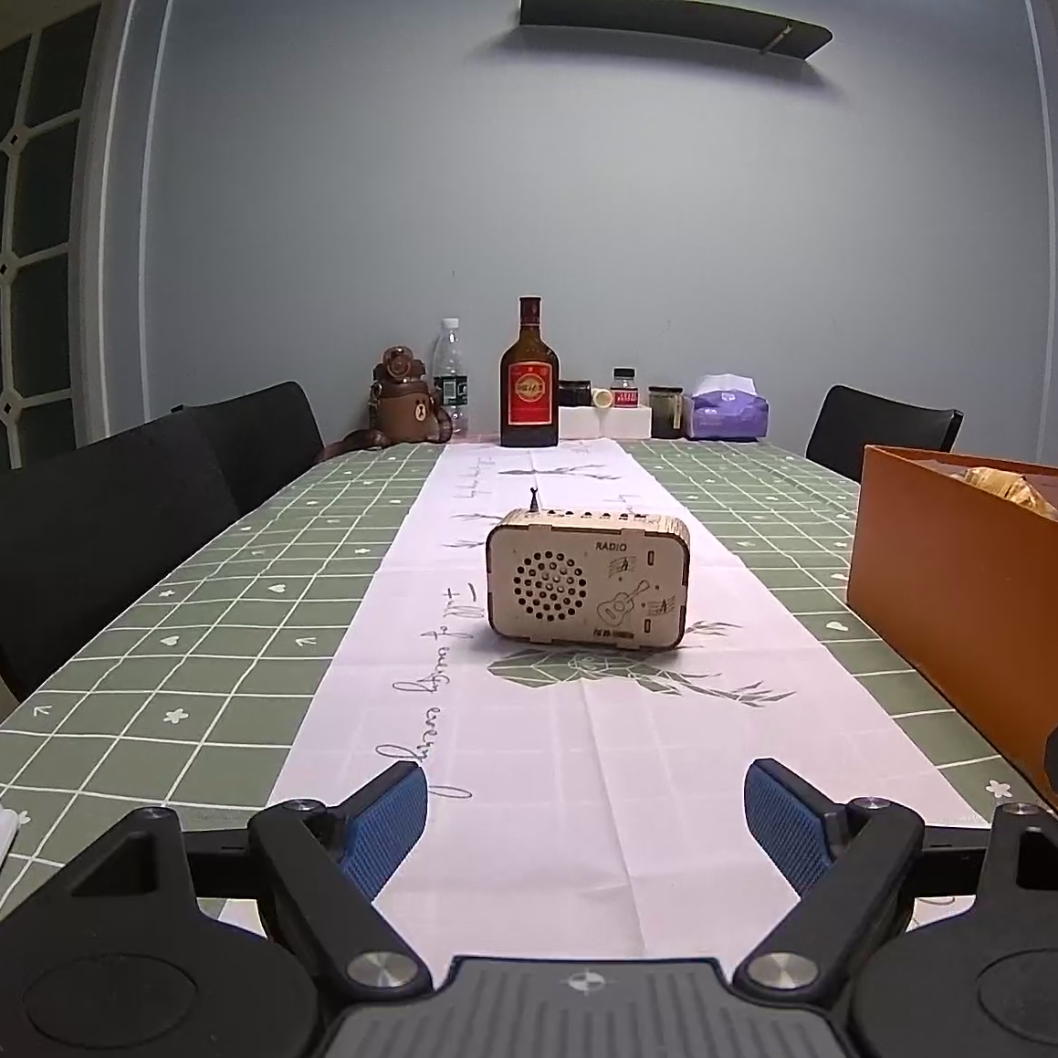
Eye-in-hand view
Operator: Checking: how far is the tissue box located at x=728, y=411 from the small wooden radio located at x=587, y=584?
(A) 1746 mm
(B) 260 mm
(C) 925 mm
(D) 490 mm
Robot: (C) 925 mm
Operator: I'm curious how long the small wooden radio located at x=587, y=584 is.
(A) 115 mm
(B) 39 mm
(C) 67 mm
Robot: (A) 115 mm
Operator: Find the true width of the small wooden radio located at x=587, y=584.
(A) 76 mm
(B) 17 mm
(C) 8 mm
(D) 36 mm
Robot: (A) 76 mm
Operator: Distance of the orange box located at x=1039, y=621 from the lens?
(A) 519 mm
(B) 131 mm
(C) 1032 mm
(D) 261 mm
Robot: (D) 261 mm
